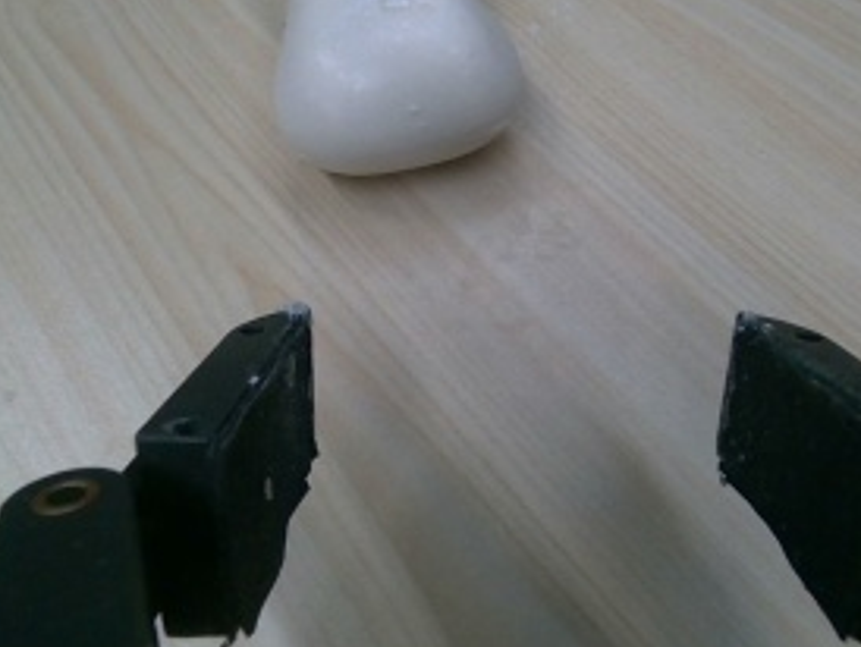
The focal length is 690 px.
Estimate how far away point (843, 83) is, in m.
0.17
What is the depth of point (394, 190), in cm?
15.5
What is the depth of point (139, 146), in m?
0.16
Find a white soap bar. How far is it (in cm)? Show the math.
Location: (400, 70)
Endpoints: (279, 54), (508, 38)
Size in pixels = sqrt((508 - 279)^2 + (54 - 38)^2) = 230 px
True size ≈ 4.7 cm
Distance = focal length * true size / size in pixels = 690 * 4.7 / 230 = 14.1 cm
